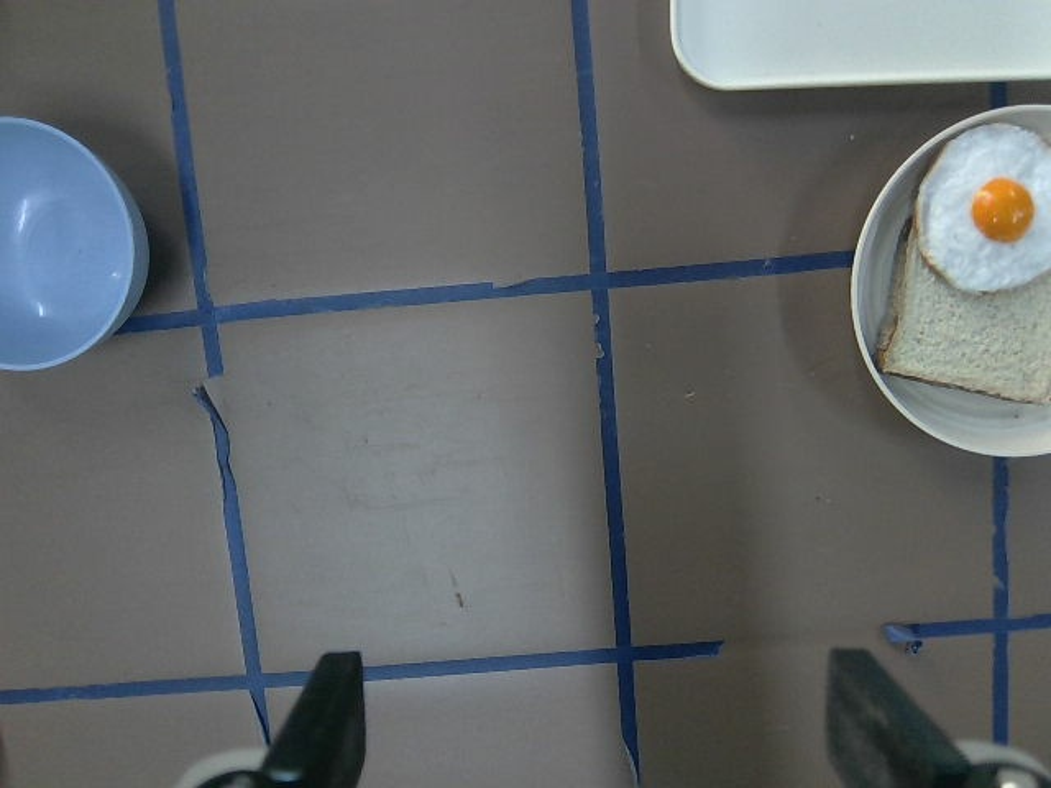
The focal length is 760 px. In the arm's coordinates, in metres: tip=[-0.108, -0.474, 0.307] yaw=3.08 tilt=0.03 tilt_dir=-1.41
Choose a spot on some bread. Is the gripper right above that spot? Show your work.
Bread: at (982, 343)
Spot straight below the gripper: (558, 449)
Offset right in the image ≈ 0.246 m
Offset up in the image ≈ 0.060 m
Image right, in the arm's axes = (cos(yaw), sin(yaw)) = (cos(3.08), sin(3.08)) = (-0.998, 0.062)
Image up, in the arm's axes = (-sin(yaw), cos(yaw)) = (-0.062, -0.998)
Move = offset right × image right + offset up × image up = 0.246 × (-0.998, 0.062) + 0.060 × (-0.062, -0.998) = (-0.249, -0.045) m
Target = tip + move = (-0.108, -0.474) + (-0.249, -0.045) = (-0.357, -0.519) m
Distance to move = √((-0.249)² + (-0.045)²) = 0.253 m
Lined up (within 0.02 m)? 0.253 ≥ 0.02, so no
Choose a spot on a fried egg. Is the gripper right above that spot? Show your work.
Fried egg: at (982, 204)
Spot straight below the gripper: (558, 449)
Offset right in the image ≈ 0.236 m
Offset up in the image ≈ 0.138 m
Image right, in the arm's axes = (cos(yaw), sin(yaw)) = (cos(3.08), sin(3.08)) = (-0.998, 0.062)
Image up, in the arm's axes = (-sin(yaw), cos(yaw)) = (-0.062, -0.998)
Move = offset right × image right + offset up × image up = 0.236 × (-0.998, 0.062) + 0.138 × (-0.062, -0.998) = (-0.244, -0.123) m
Target = tip + move = (-0.108, -0.474) + (-0.244, -0.123) = (-0.352, -0.597) m
Distance to move = √((-0.244)² + (-0.123)²) = 0.273 m
Lined up (within 0.02 m)? 0.273 ≥ 0.02, so no
